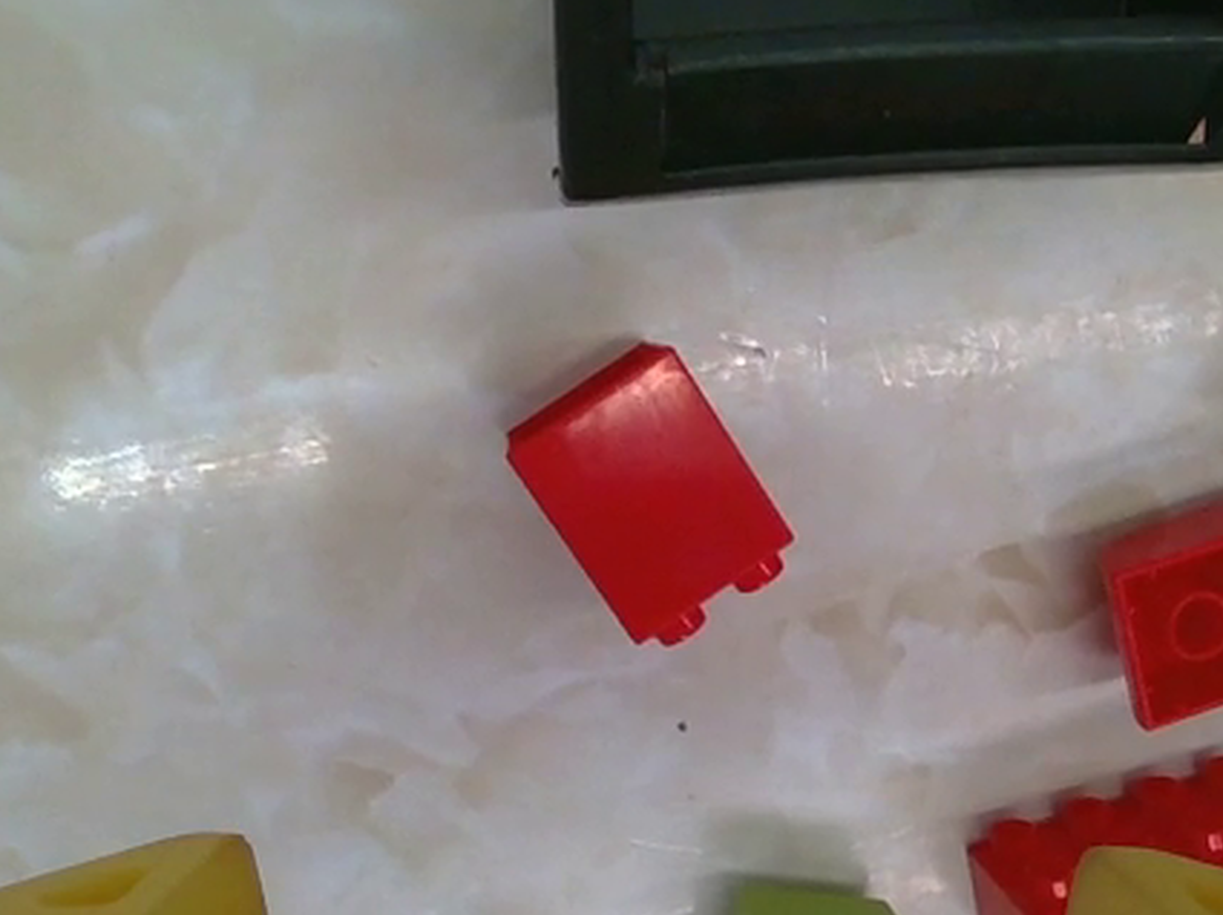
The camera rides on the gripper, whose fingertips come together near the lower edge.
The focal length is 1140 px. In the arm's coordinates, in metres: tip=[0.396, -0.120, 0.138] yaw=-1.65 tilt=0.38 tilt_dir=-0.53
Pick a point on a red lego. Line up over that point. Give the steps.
Red lego: at (634, 470)
Spot straight below the gripper: (553, 597)
Offset right in the image ≈ 0.011 m
Offset up in the image ≈ 0.027 m
Image right, in the arm's axes = (cos(yaw), sin(yaw)) = (cos(-1.65), sin(-1.65)) = (-0.079, -0.997)
Image up, in the arm's axes = (-sin(yaw), cos(yaw)) = (0.997, -0.079)
Move = offset right * image right + offset up * image up = 0.011 * (-0.079, -0.997) + 0.027 * (0.997, -0.079) = (0.026, -0.013) m
Goal = tip + move = (0.396, -0.120) + (0.026, -0.013) = (0.422, -0.133) m
Length of the move = sqrt(0.026^2 + (-0.013)^2) = 0.029 m
Lined up to begin with (within 0.02 m)? 0.029 >= 0.02, so no
